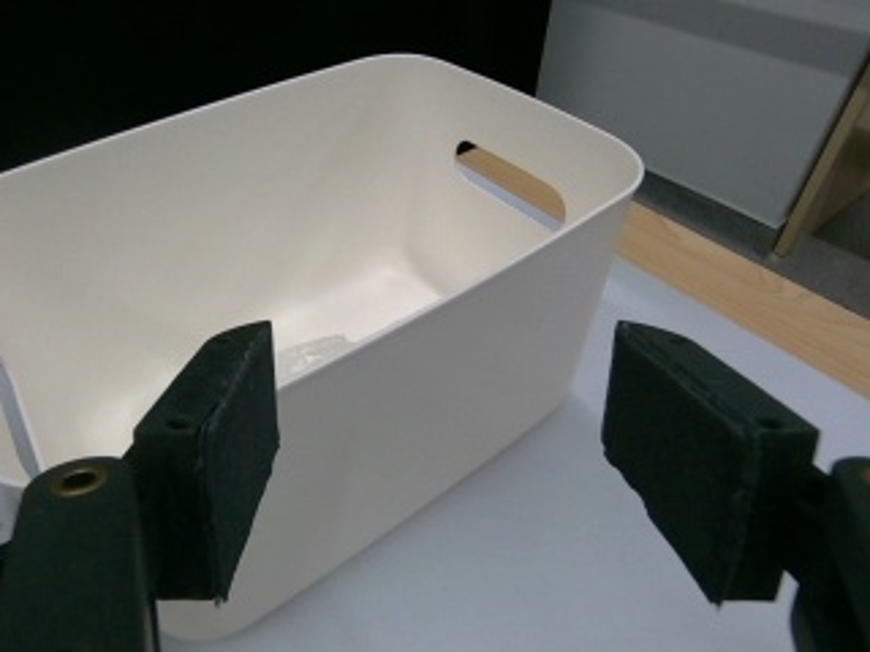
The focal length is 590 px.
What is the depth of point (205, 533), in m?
0.07
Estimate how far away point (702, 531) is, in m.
0.07
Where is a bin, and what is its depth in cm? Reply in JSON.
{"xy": [265, 232], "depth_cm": 34.9}
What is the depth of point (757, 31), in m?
1.16
